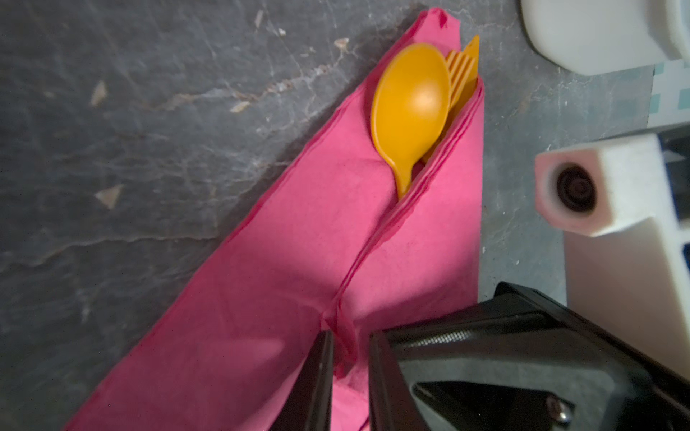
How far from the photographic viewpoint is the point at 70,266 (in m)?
0.061

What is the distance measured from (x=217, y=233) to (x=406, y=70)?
0.287ft

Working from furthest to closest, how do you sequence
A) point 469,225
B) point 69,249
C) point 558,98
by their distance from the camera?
point 558,98 > point 469,225 > point 69,249

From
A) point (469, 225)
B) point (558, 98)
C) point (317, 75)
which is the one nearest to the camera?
point (317, 75)

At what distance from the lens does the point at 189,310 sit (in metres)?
0.073

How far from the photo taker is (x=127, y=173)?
2.58 inches

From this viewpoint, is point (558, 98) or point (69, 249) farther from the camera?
point (558, 98)

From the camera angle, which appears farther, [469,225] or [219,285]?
[469,225]

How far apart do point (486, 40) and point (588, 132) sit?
20.0 centimetres

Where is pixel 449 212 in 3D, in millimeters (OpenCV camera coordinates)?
(46, 2, 112)

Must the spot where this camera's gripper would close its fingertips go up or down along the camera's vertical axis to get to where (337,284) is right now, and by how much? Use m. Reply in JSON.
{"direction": "up", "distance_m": 0.022}

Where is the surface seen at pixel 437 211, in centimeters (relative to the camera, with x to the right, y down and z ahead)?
(4.0, 0.1, 10.9)

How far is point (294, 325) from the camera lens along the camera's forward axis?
8.9cm

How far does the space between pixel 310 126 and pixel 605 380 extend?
12.7 cm

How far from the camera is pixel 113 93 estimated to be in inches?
2.47

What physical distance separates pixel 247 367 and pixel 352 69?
112 millimetres

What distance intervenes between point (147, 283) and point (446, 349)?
106 mm

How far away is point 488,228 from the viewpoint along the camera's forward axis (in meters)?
0.163

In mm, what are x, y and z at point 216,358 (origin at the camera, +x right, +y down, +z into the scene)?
(-43, 45, 77)

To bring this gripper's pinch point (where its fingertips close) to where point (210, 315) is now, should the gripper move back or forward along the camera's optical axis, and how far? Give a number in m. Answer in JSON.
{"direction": "back", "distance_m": 0.019}

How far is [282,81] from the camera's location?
0.085 m

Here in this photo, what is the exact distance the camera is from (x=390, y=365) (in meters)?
0.073

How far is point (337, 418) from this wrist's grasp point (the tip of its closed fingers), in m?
0.034

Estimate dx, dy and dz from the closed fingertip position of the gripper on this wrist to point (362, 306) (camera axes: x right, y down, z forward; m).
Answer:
(0.006, -0.012, 0.007)

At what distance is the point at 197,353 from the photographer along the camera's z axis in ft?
0.245

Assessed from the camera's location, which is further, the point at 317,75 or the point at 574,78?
the point at 574,78

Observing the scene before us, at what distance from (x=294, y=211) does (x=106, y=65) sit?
0.061m
